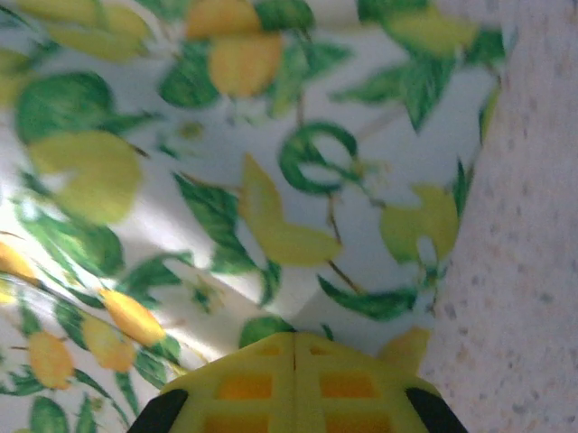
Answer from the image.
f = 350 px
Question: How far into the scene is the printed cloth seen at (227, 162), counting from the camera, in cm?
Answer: 9.4

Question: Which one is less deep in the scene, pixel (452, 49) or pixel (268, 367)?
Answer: pixel (268, 367)

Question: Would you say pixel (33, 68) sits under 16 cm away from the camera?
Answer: Yes.

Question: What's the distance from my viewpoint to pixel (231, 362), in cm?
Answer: 7.4

